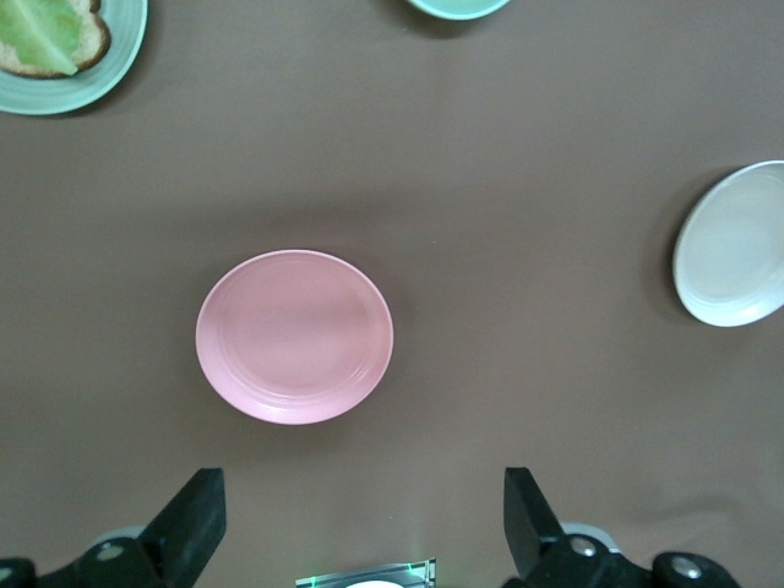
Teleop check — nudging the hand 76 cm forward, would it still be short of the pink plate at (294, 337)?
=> No.
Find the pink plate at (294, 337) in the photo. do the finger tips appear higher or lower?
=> The finger tips are lower in the photo.
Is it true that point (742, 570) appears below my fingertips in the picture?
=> Yes.
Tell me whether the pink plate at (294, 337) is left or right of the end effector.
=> Hmm, left.
